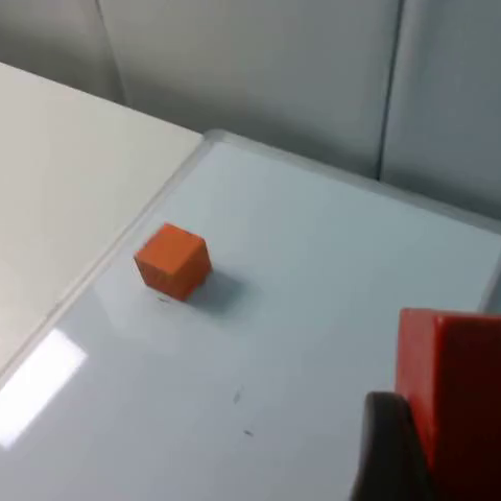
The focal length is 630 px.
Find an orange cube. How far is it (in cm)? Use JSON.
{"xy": [173, 263], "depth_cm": 60.6}
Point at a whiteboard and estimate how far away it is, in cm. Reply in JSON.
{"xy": [224, 394], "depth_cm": 58.1}
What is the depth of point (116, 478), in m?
0.538
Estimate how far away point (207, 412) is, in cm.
57.0
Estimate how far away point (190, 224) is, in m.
0.706
